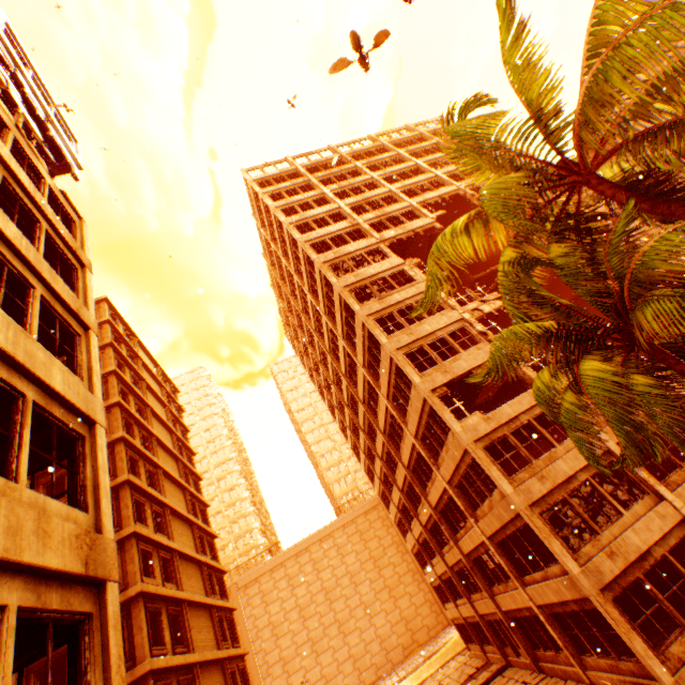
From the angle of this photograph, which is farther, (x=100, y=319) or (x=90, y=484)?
(x=100, y=319)

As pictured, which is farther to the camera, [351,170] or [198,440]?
[198,440]

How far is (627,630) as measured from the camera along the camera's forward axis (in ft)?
35.2

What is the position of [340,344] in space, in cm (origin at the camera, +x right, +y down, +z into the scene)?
(-12, 12, 2659)

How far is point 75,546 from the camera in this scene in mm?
4805

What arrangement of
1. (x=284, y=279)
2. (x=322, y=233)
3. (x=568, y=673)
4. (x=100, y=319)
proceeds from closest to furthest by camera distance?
(x=568, y=673), (x=322, y=233), (x=100, y=319), (x=284, y=279)

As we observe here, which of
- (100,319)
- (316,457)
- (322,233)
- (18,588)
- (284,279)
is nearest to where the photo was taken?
(18,588)

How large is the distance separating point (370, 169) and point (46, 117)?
26.7 m

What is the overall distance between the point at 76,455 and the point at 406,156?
119 ft

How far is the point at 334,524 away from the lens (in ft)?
176

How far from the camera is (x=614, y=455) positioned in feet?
46.7

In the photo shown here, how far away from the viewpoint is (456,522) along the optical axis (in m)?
20.2

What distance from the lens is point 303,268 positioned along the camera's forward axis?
2753 cm

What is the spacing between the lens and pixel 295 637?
45375mm

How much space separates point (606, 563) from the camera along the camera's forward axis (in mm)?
11867

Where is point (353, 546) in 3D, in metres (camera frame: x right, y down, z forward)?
(1.70, 30.83, 51.78)

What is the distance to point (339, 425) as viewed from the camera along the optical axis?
42219 millimetres

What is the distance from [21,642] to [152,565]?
57.0 ft

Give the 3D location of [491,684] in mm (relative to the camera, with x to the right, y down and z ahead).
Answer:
(8732, 20000, 20031)

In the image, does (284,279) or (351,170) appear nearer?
(351,170)

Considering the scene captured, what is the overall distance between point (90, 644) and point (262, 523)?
7141 centimetres

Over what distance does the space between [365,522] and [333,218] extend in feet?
151

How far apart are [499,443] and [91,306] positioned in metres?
20.3
